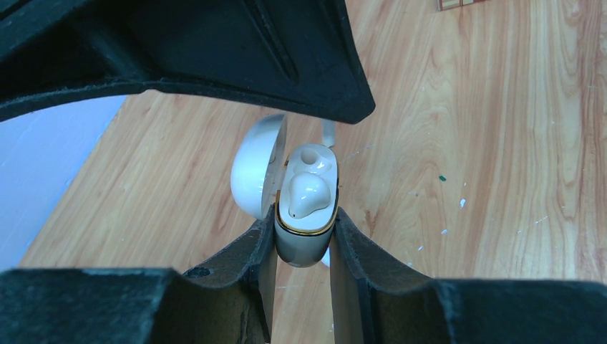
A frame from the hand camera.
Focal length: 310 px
Jaw opening for the earbud? Measure in centimeters. -> Approx. 1.4 centimetres
From this vantage point, how far off is the earbud? Measure in centimeters. -> Approx. 10.8 centimetres
